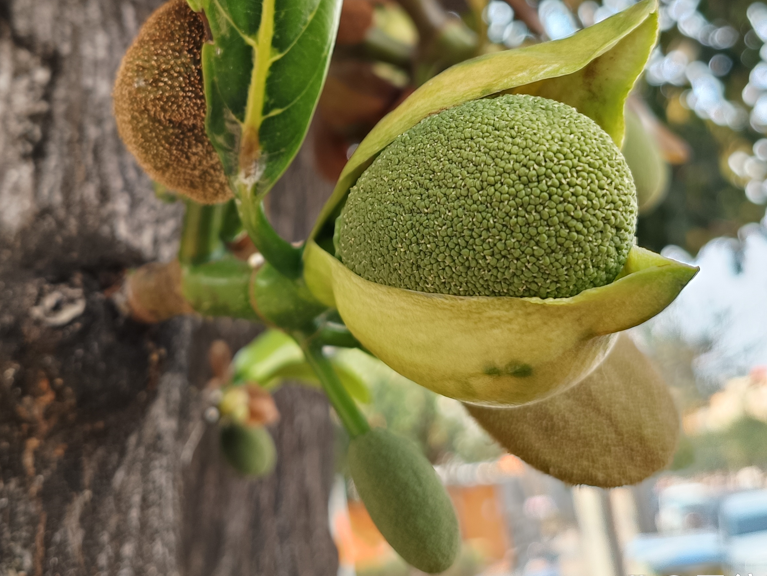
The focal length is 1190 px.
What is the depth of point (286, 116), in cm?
22.1
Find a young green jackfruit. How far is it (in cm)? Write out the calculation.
Pixel: (493, 203)
Edge pixels: (338, 222), (635, 190)
Apparent size = √((635 - 338)² + (222 - 190)²) = 299 px
True size ≈ 4.7 cm
Distance from the camera = focal length · true size / apparent size = 1190 · 4.7 / 299 = 18.7 cm
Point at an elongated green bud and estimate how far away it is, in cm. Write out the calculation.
Pixel: (404, 499)
Edge pixels: (365, 432), (447, 569)
Apparent size = √((447 - 365)² + (569 - 432)²) = 160 px
True size ≈ 3.2 cm
Distance from the camera = focal length · true size / apparent size = 1190 · 3.2 / 160 = 23.8 cm
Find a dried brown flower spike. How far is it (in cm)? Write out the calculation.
Pixel: (170, 105)
Edge pixels: (156, 10), (184, 195)
Apparent size = √((184 - 156)² + (195 - 10)²) = 187 px
True size ≈ 3.6 cm
Distance from the camera = focal length · true size / apparent size = 1190 · 3.6 / 187 = 22.9 cm
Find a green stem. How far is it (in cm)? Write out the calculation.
Pixel: (334, 389)
Edge pixels: (302, 337), (362, 434)
Apparent size = √((362 - 302)² + (434 - 337)²) = 114 px
True size ≈ 2.4 cm
Distance from the camera = focal length · true size / apparent size = 1190 · 2.4 / 114 = 25.1 cm
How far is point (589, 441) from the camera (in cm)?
24.0
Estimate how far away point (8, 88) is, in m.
0.329
